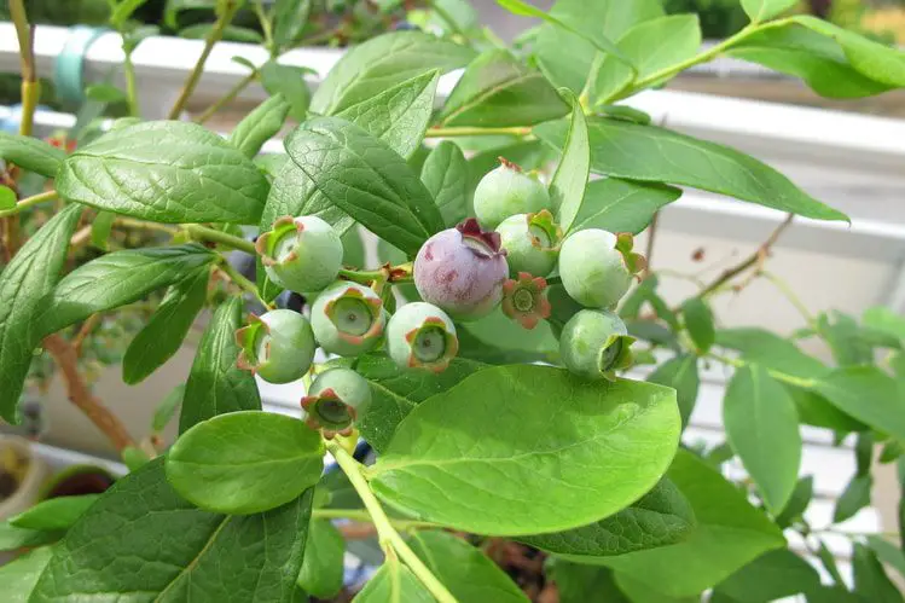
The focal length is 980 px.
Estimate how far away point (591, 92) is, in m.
0.182
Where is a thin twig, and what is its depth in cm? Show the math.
Pixel: (85, 393)
Opposite edges: (47, 336), (123, 448)
Span in pixels = sqrt((123 - 47)^2 + (448 - 336)^2) = 135 px
True span ≈ 3.1 cm
Distance from the camera = focal length * true span / span in pixels = 980 * 3.1 / 135 = 22.5 cm
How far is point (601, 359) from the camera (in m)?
0.120
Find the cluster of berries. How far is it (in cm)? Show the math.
Pixel: (444, 290)
Opposite edges: (237, 334), (639, 257)
Span in pixels = sqrt((639 - 237)^2 + (334 - 257)^2) = 409 px
True span ≈ 5.1 cm
Distance from the camera = focal length * true span / span in pixels = 980 * 5.1 / 409 = 12.2 cm
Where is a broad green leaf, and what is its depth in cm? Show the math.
Pixel: (689, 166)
Opposite edges: (537, 127), (843, 214)
Span in pixels = sqrt((843 - 537)^2 + (214 - 127)^2) = 318 px
True span ≈ 5.2 cm
Distance from the camera = focal length * true span / span in pixels = 980 * 5.2 / 318 = 16.0 cm
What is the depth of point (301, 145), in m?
0.129
